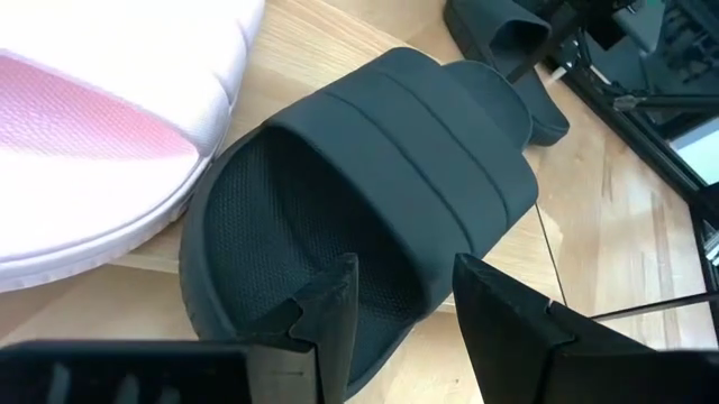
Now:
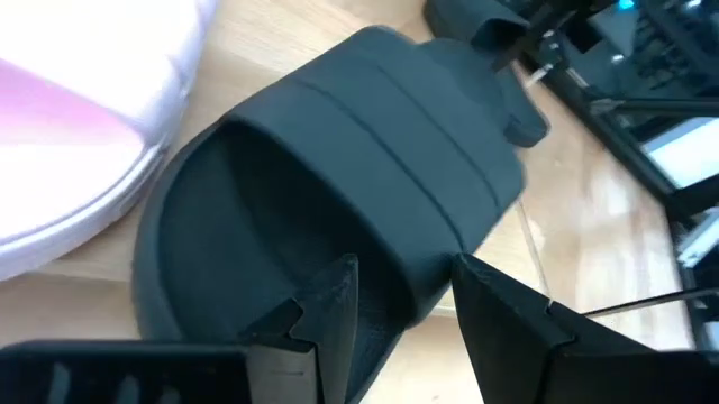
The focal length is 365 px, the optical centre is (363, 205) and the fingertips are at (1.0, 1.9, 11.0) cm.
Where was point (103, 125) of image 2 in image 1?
[167, 139]
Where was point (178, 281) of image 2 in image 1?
[221, 274]
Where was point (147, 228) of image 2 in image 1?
[192, 225]
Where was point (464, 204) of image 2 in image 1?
[475, 210]
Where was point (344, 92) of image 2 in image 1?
[375, 105]
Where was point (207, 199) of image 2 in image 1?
[249, 200]
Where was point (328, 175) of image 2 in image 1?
[353, 177]
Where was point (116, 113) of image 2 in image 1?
[178, 129]
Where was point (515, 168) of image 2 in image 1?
[528, 176]
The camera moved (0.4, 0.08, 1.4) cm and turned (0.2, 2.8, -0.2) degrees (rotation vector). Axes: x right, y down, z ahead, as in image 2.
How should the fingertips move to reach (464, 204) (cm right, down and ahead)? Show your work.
In image 1: (475, 210)
Lens distortion: small
With the camera's turn undone = (475, 210) rotated by (-0.2, -2.8, 0.2) degrees = (456, 212)
Disparity in x = 456 − 464 = -8 px, too small to triangulate
Estimated depth ≈ 12.2 cm
Right of the camera = (x − centre x) × depth / focal length = (464 − 363) × 12.2 / 365 = 3.4 cm
Down from the camera = (y − centre y) × depth / focal length = (204 − 205) × 12.2 / 365 = 0.0 cm
Offset = (right, down, depth) − fingertips = (3.4, 0.0, 12.2) − (1.0, 1.9, 11.0) = (2.4, -1.9, 1.2) cm
Would the fingertips close on that exact spot? no
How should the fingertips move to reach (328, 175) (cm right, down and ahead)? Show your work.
In image 1: (353, 177)
Lens distortion: small
With the camera's turn undone = (353, 177) rotated by (-0.2, -2.8, 0.2) degrees = (335, 178)
Disparity in x = 335 − 328 = 7 px, too small to triangulate
Estimated depth ≈ 10.9 cm
Right of the camera = (x − centre x) × depth / focal length = (328 − 363) × 10.9 / 365 = -1.0 cm
Down from the camera = (y − centre y) × depth / focal length = (175 − 205) × 10.9 / 365 = -0.9 cm
Offset = (right, down, depth) − fingertips = (-1.0, -0.9, 10.9) − (1.0, 1.9, 11.0) = (-2.0, -2.8, -0.1) cm
Would the fingertips close on that exact spot? no
